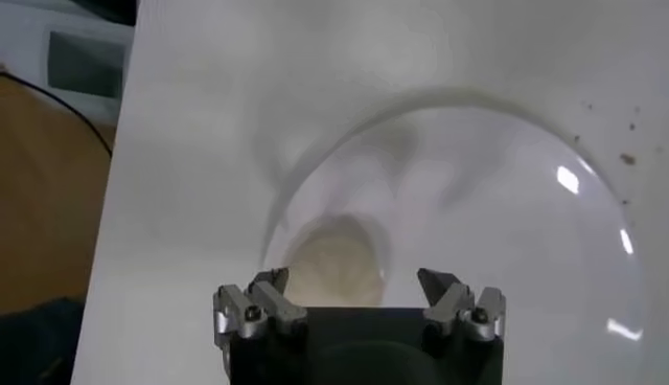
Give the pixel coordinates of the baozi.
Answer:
[332,271]

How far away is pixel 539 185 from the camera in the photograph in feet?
0.97

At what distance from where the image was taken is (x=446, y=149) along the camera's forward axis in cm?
29.1

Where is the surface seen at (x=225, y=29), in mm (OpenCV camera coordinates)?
(-96, -141, 292)

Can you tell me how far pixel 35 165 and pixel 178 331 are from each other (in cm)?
106.5

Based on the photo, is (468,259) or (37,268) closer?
(468,259)

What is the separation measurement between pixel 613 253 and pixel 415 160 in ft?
0.62

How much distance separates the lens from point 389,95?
0.987ft

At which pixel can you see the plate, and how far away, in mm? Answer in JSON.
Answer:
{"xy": [502, 209], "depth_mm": 299}

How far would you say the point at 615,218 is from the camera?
291 mm

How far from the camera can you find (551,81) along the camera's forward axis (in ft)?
1.02

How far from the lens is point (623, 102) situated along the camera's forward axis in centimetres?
31.3

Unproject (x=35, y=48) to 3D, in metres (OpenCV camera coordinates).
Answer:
(-0.674, -0.328, 0.765)

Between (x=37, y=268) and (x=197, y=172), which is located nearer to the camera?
(x=197, y=172)

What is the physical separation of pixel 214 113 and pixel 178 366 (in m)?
0.21

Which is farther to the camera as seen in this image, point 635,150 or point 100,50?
point 100,50

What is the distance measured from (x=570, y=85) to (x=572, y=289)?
18.2 cm

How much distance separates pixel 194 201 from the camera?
11.39 inches

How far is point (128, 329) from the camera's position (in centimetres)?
28.6
